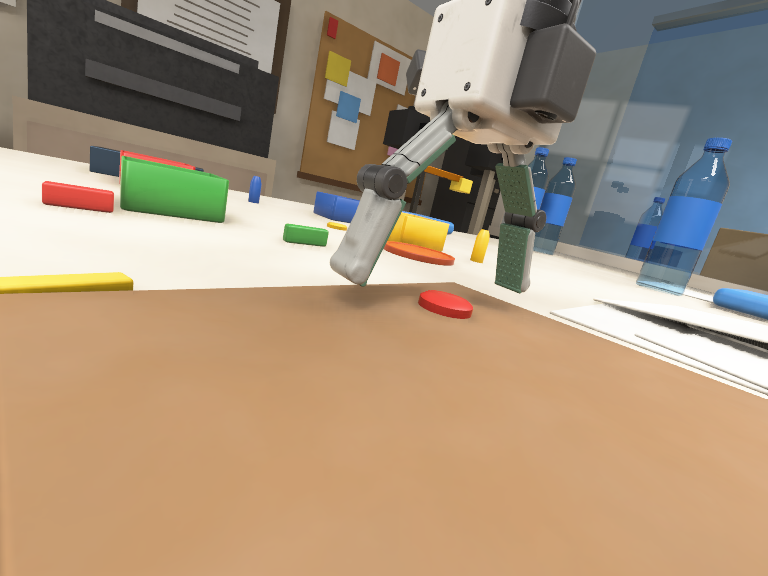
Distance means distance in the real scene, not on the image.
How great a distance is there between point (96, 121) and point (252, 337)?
252.2 centimetres

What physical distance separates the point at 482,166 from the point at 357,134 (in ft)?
4.781

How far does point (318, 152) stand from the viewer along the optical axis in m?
3.480

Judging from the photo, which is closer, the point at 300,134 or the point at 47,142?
the point at 47,142

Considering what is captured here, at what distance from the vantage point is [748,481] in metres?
0.119

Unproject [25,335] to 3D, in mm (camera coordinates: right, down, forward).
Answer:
(-106, 14, 109)

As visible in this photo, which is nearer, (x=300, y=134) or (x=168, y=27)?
(x=168, y=27)

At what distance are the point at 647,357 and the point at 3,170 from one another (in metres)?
0.701

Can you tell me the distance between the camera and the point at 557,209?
4.244 feet

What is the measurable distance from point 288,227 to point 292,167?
336.5 centimetres

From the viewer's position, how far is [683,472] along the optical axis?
115 mm

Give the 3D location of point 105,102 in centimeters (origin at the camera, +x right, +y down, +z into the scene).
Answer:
(-150.2, -100.0, 198.3)

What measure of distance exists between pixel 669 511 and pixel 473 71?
0.188 m

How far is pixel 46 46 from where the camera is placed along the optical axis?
180.0cm

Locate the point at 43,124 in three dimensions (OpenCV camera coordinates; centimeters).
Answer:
(-171.7, -82.5, 185.4)

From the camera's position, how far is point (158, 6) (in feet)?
8.278

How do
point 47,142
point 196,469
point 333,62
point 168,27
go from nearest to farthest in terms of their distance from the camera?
point 196,469, point 47,142, point 168,27, point 333,62

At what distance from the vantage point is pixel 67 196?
32.4cm

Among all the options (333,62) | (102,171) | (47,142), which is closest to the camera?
(102,171)

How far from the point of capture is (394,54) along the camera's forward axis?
3.561m

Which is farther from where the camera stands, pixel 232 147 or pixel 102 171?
pixel 232 147

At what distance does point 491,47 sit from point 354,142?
370.3 centimetres

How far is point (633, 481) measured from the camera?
10.5 centimetres
